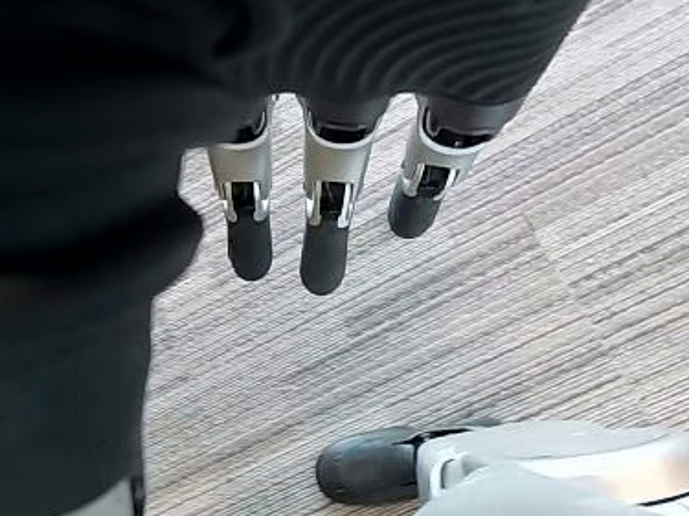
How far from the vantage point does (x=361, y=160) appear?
139 mm

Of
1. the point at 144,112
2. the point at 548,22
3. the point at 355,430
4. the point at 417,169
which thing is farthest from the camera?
the point at 355,430

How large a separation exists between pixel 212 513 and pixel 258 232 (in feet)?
1.525

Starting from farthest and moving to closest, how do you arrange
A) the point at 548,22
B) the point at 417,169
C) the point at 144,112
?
1. the point at 417,169
2. the point at 548,22
3. the point at 144,112

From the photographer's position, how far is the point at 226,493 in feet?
1.714

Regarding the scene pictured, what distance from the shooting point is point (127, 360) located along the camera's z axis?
0.057 meters

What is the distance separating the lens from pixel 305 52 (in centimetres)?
7.3

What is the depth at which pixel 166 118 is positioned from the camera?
0.049 metres

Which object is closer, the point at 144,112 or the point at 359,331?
the point at 144,112

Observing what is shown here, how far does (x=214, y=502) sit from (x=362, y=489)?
153 millimetres

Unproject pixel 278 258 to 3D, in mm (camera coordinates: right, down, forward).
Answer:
(-69, 1, 569)

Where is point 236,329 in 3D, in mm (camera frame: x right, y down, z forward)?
(-112, 75, 558)

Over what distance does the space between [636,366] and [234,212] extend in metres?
0.466

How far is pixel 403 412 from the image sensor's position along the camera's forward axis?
51.7 centimetres

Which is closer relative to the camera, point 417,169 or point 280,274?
point 417,169

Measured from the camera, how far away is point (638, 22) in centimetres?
56.5

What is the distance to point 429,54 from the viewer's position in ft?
0.265

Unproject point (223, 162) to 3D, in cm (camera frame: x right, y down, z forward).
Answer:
(-2.7, -2.1, 12.3)

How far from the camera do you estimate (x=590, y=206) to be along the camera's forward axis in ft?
1.755

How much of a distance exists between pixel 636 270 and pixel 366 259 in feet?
0.778

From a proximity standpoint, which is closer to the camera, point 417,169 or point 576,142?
point 417,169

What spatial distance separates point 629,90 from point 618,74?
19 mm

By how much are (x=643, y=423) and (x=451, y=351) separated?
0.166m
